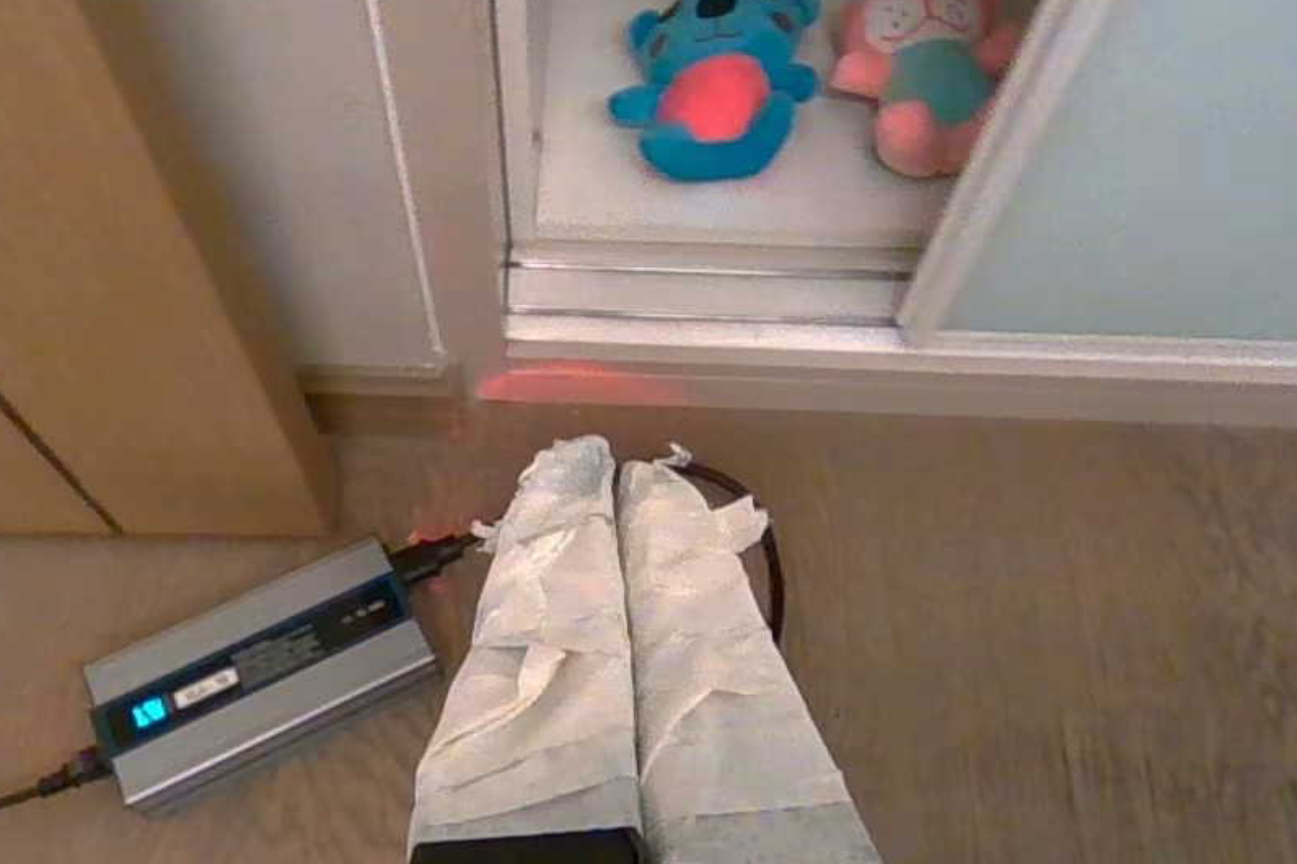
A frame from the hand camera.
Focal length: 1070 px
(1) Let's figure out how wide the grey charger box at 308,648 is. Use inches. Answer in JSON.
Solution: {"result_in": 4.2}
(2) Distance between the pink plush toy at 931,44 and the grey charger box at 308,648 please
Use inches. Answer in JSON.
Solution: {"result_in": 24.9}
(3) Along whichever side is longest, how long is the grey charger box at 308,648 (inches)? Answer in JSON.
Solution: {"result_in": 8.8}
